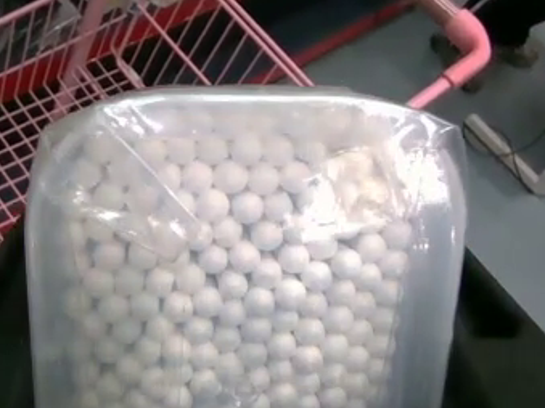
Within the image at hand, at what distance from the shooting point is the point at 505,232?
5.974ft

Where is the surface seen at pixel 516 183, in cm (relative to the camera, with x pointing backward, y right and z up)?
(-192.3, 80.2, 6.9)

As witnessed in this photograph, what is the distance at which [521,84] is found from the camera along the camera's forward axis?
215.7cm

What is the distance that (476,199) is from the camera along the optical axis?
182.7 centimetres

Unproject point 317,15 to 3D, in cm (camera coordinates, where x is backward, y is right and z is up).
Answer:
(-174.2, 14.1, 61.3)

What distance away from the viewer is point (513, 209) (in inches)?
73.78

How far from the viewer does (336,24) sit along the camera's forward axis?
1807 millimetres

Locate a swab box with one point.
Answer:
(246, 212)

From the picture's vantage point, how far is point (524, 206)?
1900 millimetres

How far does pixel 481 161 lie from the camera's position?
1.90 meters

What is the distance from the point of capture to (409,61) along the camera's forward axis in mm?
1981
